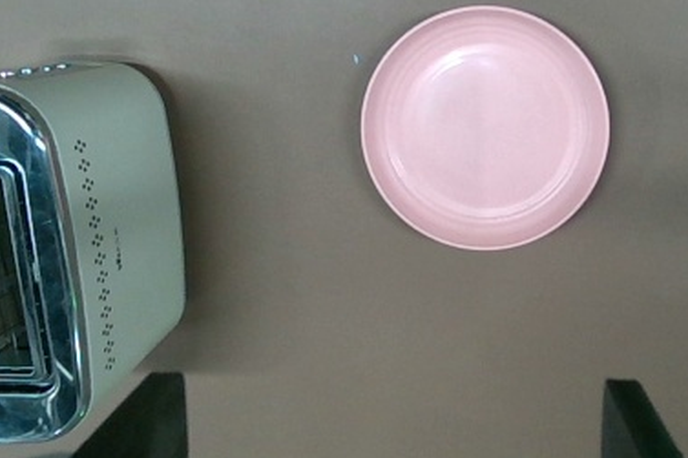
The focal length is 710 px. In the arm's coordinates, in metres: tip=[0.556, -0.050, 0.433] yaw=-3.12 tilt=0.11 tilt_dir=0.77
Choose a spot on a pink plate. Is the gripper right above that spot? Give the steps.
Pink plate: pixel (484, 114)
Where the gripper would land: (471, 139)
Offset right in the image ≈ 0.011 m
Offset up in the image ≈ 0.021 m
Image right, in the arm's axes = (cos(yaw), sin(yaw)) = (cos(-3.12), sin(-3.12)) = (-1.000, -0.022)
Image up, in the arm's axes = (-sin(yaw), cos(yaw)) = (0.022, -1.000)
Move = offset right × image right + offset up × image up = 0.011 × (-1.000, -0.022) + 0.021 × (0.022, -1.000) = (-0.011, -0.021) m
Goal = tip + move = (0.556, -0.050) + (-0.011, -0.021) = (0.545, -0.071) m
Distance to move = √((-0.011)² + (-0.021)²) = 0.024 m
Lined up (within 0.02 m)? 0.024 ≥ 0.02, so no
